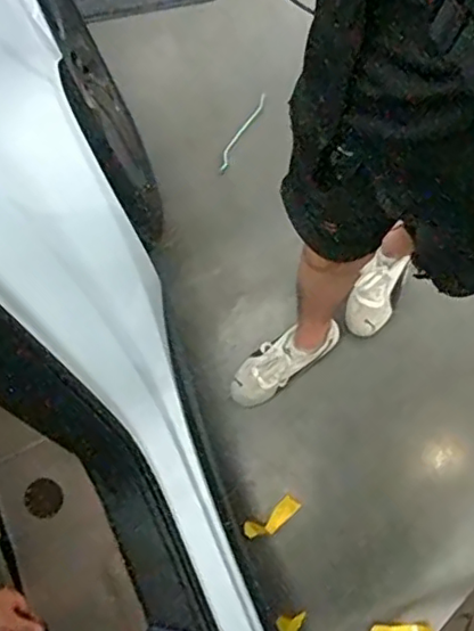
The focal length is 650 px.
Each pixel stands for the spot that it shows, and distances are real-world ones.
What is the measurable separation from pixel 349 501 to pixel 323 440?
14.1cm

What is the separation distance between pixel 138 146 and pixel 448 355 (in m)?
0.842

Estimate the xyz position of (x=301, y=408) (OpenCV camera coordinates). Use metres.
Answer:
(0.141, 0.200, 1.424)

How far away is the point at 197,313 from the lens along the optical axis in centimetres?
146.9

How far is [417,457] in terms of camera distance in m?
1.448

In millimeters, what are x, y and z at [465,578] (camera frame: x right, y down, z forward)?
(475, 544, 1370)

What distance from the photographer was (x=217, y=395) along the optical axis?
1.408m

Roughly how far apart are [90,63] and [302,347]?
2.641ft

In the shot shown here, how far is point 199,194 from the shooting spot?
4.972 ft

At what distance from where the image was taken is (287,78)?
5.210ft

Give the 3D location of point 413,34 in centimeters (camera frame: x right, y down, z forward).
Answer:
(12.9, -20.5, 45.9)

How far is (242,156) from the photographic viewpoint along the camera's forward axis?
60.58 inches

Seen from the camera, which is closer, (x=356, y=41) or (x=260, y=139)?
(x=356, y=41)

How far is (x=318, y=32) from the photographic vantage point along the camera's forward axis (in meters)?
0.552

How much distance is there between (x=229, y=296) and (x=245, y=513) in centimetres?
46.7

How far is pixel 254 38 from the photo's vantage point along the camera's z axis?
1606mm

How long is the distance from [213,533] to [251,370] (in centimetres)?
37.3

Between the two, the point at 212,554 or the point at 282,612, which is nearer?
the point at 212,554

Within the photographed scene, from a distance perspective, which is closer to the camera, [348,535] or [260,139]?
[348,535]

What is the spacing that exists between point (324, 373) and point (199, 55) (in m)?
0.836

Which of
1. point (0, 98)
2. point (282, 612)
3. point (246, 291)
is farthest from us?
point (246, 291)

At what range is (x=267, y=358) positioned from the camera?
136.5cm

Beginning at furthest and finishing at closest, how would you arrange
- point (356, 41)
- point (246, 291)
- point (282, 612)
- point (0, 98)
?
point (246, 291)
point (282, 612)
point (0, 98)
point (356, 41)
